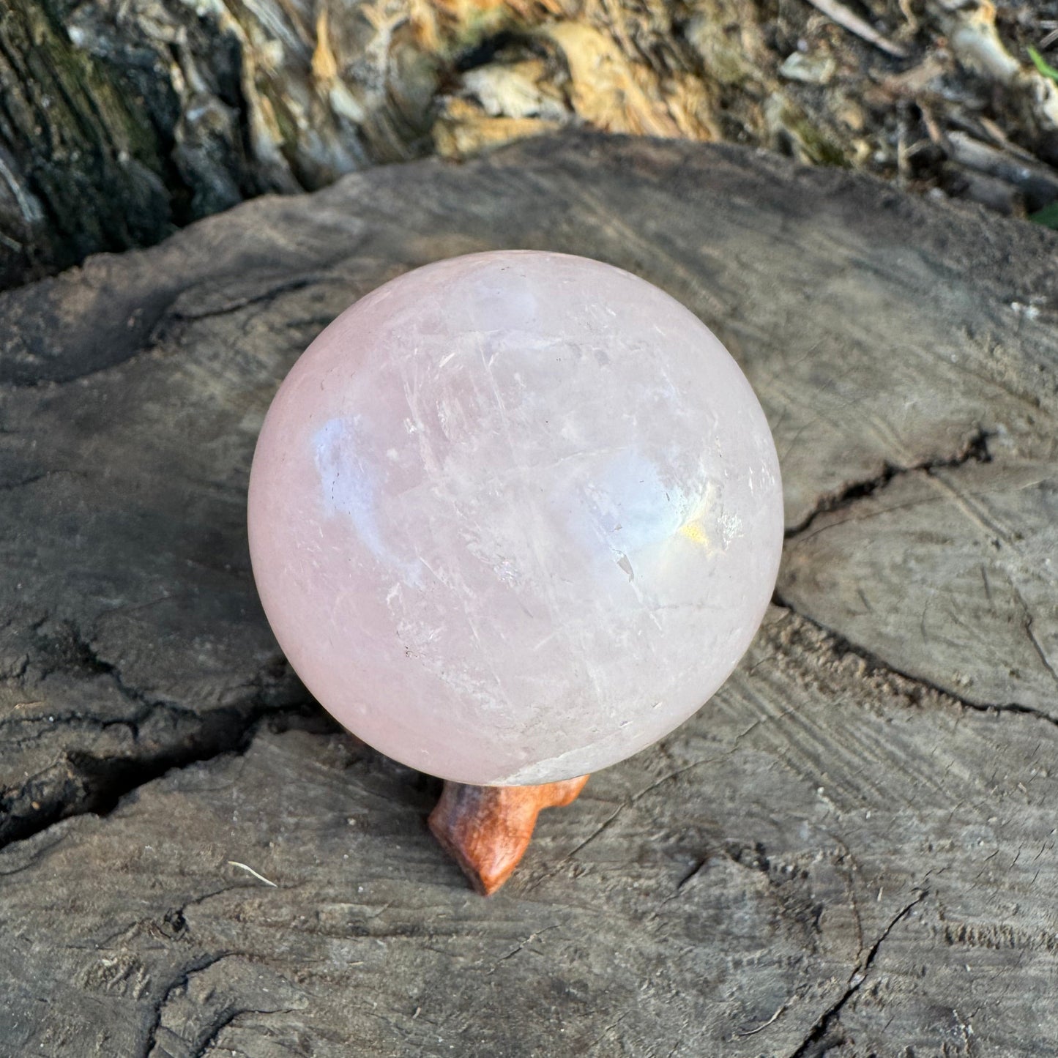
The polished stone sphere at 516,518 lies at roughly 180 mm from the camera.
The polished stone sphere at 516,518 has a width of 70 mm.
